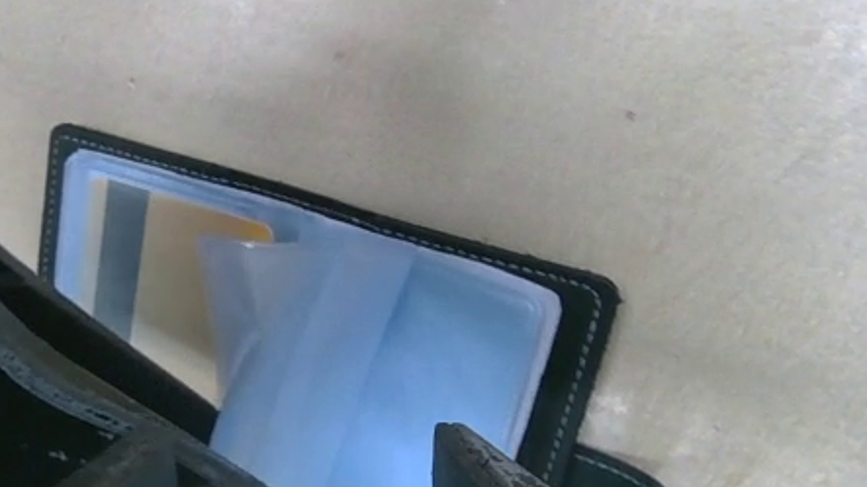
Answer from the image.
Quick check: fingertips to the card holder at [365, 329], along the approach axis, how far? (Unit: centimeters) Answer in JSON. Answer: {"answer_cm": 5.3}
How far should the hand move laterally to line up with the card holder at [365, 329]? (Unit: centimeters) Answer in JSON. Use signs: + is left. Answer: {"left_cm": -1.5}
